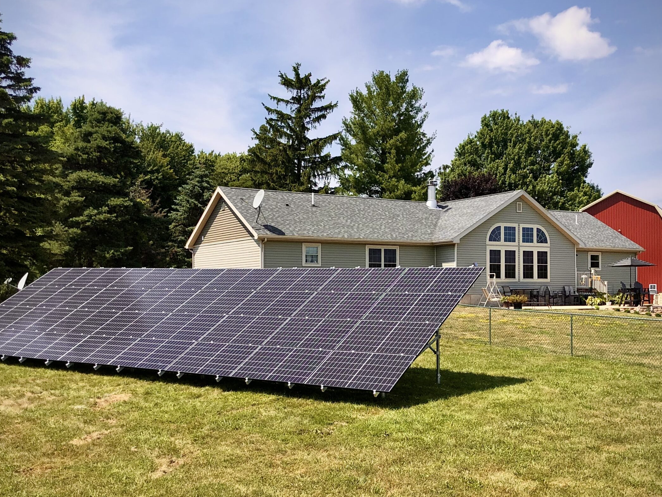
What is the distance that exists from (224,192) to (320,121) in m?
24.3

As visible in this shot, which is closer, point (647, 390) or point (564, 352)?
point (647, 390)

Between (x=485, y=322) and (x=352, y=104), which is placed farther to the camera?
(x=352, y=104)

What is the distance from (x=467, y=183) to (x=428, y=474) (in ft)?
139

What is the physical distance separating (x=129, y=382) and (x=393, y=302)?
4993 mm

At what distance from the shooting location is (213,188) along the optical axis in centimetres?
4289

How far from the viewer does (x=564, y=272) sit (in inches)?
1165

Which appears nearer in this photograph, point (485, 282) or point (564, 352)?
point (564, 352)

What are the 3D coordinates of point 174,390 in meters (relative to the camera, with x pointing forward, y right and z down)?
(9.06, -2.66, 2.41)

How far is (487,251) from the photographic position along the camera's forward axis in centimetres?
2741

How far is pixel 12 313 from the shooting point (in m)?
13.0

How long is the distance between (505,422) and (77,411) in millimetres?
6112

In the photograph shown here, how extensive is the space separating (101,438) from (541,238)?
26.5 metres

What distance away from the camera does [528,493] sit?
5.05 meters

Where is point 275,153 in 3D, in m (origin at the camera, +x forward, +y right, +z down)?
(46.74, -4.83, -8.19)

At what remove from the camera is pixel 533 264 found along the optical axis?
2860 cm

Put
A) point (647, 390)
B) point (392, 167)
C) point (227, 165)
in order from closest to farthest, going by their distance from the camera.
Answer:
point (647, 390), point (392, 167), point (227, 165)

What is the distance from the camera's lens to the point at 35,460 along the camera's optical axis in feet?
19.3

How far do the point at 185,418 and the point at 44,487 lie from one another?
243cm

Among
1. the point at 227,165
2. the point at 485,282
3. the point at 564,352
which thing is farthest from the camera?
the point at 227,165

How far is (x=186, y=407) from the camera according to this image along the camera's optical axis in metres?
7.99

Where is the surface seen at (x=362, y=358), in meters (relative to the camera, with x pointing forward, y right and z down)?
(8.29, 0.48, 1.69)

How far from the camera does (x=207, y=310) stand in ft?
35.7
